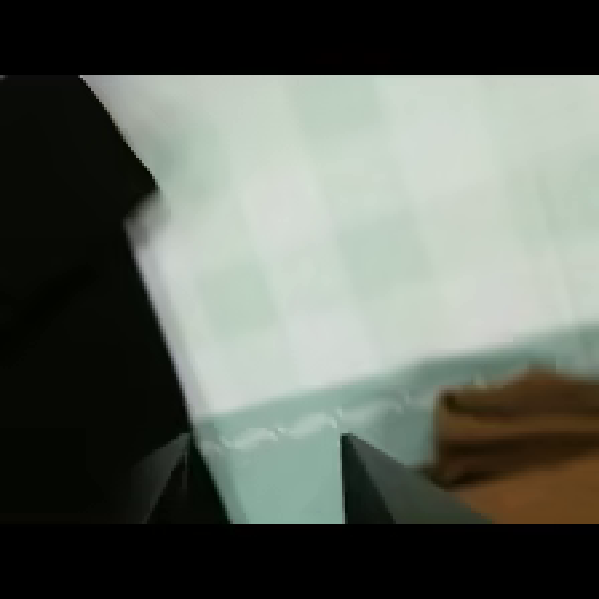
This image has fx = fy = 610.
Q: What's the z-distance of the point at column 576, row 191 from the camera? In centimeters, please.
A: 28.0
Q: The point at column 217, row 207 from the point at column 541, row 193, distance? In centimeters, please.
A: 16.2
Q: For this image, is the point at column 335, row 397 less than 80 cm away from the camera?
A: Yes.
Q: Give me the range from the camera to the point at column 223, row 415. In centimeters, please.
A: 36.5
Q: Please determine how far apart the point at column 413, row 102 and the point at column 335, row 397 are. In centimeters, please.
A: 15.6
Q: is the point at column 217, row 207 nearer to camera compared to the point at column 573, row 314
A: No.
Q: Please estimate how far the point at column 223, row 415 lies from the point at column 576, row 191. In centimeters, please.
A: 21.8
